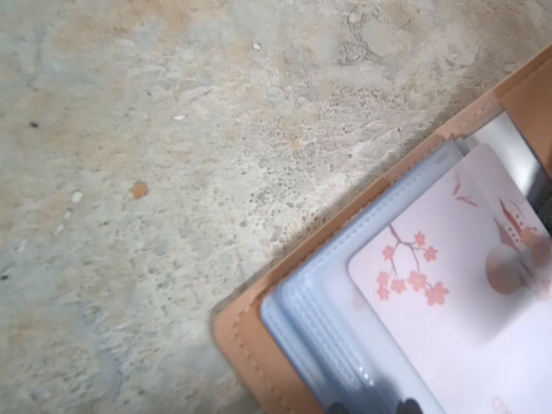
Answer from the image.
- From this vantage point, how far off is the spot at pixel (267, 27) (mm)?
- ~112 mm.
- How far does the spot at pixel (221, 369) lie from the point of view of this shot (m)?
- ~0.096 m.
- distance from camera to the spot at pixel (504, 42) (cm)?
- ~12.5 cm.
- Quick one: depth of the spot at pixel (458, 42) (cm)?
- ~12.2 cm.
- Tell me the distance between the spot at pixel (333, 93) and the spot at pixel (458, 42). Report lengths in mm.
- ~49 mm.
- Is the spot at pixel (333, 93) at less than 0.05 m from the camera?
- No.
